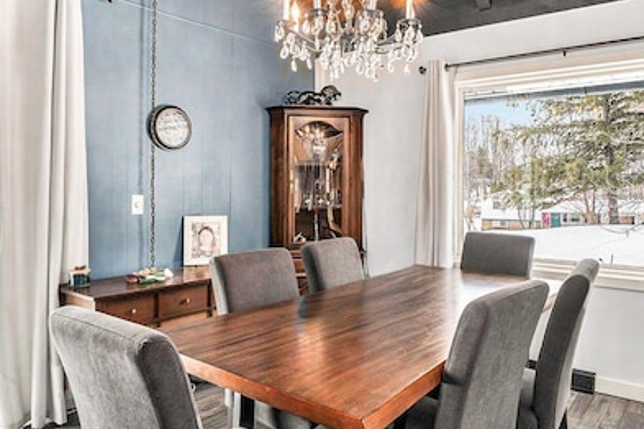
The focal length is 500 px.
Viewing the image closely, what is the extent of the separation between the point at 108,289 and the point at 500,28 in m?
3.10

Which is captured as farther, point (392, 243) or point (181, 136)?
point (392, 243)

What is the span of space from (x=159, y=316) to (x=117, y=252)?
0.60 metres

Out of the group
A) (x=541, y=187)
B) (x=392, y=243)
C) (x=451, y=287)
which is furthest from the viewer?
(x=392, y=243)

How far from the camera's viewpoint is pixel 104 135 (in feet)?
10.4

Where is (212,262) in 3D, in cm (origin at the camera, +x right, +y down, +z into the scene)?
(-46, 20, 220)

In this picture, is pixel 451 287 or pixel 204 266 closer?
pixel 451 287

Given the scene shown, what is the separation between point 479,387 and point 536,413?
0.64 m

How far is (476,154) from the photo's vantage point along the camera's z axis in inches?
150

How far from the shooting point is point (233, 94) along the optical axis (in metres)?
3.84

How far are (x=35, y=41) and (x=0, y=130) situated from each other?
499mm

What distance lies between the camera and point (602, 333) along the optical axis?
3.09 meters

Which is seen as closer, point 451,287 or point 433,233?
point 451,287

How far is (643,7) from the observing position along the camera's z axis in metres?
2.85

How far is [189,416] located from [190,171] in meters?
2.70

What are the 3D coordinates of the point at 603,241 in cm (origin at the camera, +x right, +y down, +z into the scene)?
(191, 18, 320)

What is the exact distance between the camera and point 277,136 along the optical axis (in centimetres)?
401

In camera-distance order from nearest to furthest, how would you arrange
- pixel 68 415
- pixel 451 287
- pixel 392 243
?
pixel 451 287, pixel 68 415, pixel 392 243

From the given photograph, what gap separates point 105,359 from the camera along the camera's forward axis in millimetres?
1107

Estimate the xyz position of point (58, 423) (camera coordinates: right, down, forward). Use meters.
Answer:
(-1.37, 1.09, 2.82)

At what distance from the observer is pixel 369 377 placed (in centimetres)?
136

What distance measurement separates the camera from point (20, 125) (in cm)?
273

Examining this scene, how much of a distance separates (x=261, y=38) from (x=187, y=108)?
3.04 ft
